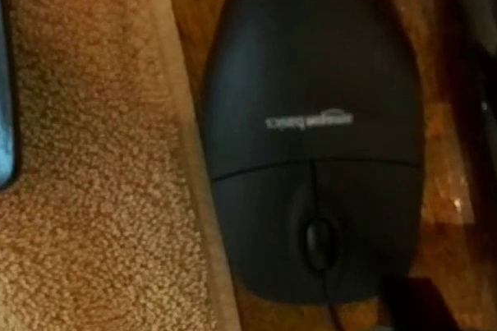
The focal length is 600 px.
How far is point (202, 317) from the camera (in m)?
0.198
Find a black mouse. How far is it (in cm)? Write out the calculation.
Position in the image: (310, 107)
Edge pixels: (201, 130), (423, 130)
Size in pixels = 423 − 201 = 222 px
Real size ≈ 6.1 cm
Distance from the camera = focal length × real size / size in pixels = 600 × 6.1 / 222 = 16.5 cm
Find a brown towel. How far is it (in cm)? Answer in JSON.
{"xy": [55, 278], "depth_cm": 19.5}
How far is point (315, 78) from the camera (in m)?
0.153
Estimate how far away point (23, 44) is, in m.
0.178
